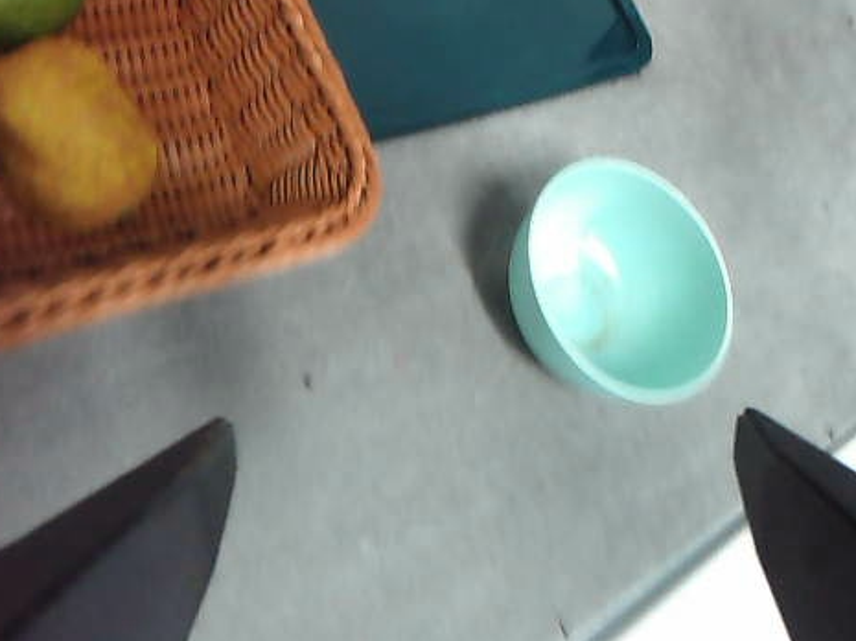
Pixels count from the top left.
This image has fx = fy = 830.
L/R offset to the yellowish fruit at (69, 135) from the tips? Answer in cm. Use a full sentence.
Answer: The lateral move that lines the hand up with the yellowish fruit at (69, 135) is 14.9 centimeters to the left.
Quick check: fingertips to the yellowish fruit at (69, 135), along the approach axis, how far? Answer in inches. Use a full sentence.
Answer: The gripper's remaining advance to be level with the yellowish fruit at (69, 135) is 7.3 inches.
